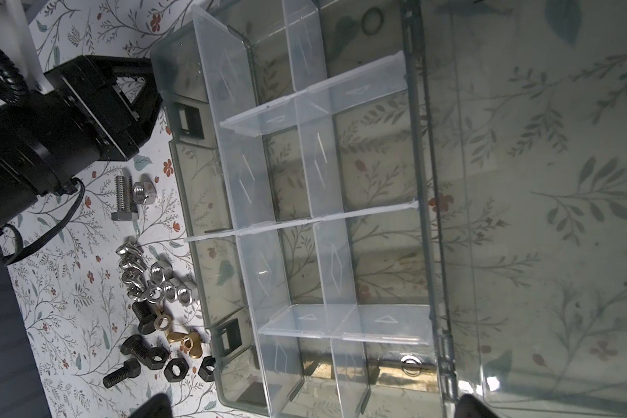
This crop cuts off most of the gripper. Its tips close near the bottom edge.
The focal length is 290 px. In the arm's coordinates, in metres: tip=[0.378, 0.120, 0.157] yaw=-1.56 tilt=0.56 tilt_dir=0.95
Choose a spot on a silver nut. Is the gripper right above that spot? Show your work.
Silver nut: at (143, 190)
Spot straight below the gripper: (396, 288)
Offset right in the image ≈ -0.280 m
Offset up in the image ≈ 0.076 m
Image right, in the arm's axes = (cos(yaw), sin(yaw)) = (cos(-1.56), sin(-1.56)) = (0.011, -1.000)
Image up, in the arm's axes = (-sin(yaw), cos(yaw)) = (1.000, 0.011)
Move = offset right × image right + offset up × image up = -0.280 × (0.011, -1.000) + 0.076 × (1.000, 0.011) = (0.073, 0.281) m
New position = tip + move = (0.378, 0.120) + (0.073, 0.281) = (0.451, 0.401) m
Length of the move = √(0.073² + 0.281²) = 0.290 m
Lined up (within 0.02 m)? 0.290 ≥ 0.02, so no
